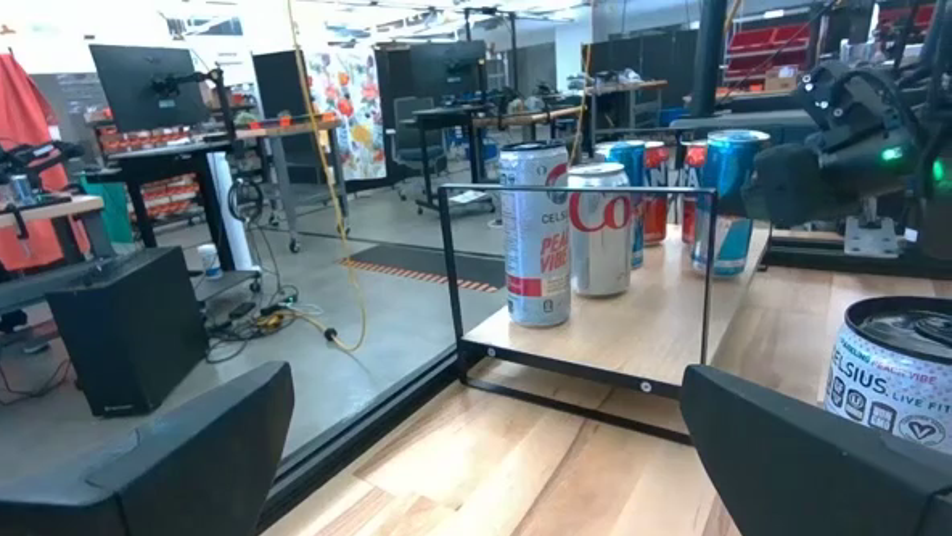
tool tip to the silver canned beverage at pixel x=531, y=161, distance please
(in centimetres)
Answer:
35.1 centimetres
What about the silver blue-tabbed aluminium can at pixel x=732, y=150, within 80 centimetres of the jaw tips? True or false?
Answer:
true
